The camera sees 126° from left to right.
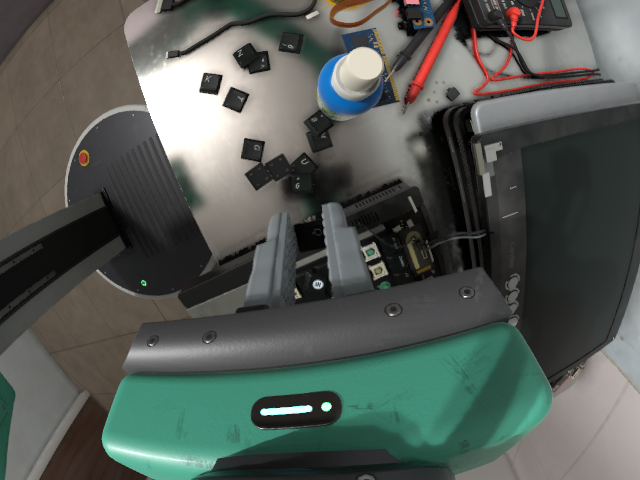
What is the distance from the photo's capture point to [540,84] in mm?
199

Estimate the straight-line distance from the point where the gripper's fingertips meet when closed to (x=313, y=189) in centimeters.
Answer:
8.3

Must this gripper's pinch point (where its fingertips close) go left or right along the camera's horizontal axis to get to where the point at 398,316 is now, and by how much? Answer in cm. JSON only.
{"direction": "right", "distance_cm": 2.6}

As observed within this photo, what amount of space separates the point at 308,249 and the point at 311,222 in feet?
0.053

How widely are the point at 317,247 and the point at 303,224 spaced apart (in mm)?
16

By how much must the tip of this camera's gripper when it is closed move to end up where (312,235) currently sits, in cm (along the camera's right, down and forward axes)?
(0.2, 0.7, 0.2)

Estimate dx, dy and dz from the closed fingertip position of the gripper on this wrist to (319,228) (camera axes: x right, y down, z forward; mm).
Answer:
(6, 3, 0)

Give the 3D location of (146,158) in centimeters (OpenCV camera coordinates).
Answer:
(-44.4, -20.9, 63.4)

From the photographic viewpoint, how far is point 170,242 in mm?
718

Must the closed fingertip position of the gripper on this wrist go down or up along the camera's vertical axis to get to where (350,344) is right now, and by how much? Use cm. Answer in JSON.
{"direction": "down", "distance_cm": 3.4}

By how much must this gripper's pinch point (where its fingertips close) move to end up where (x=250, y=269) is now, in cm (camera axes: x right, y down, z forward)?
(-5.2, 3.4, 7.4)

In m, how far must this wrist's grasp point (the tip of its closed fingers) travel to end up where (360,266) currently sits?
0.064

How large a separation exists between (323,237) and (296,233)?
0.62 inches

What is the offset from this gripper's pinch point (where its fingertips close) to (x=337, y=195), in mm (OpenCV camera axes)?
(21, -28, 80)

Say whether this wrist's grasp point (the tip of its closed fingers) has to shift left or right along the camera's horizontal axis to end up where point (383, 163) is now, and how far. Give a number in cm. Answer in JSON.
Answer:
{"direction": "right", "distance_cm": 6.0}

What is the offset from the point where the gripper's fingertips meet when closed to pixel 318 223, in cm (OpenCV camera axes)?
(0.6, 0.0, -0.1)

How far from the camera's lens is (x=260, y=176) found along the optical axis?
236 millimetres

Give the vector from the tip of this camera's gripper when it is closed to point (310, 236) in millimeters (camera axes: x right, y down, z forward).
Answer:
(1, 8, 2)

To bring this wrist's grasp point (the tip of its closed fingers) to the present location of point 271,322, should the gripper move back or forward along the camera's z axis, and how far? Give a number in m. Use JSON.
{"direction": "back", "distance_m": 0.089}

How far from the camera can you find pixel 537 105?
153mm
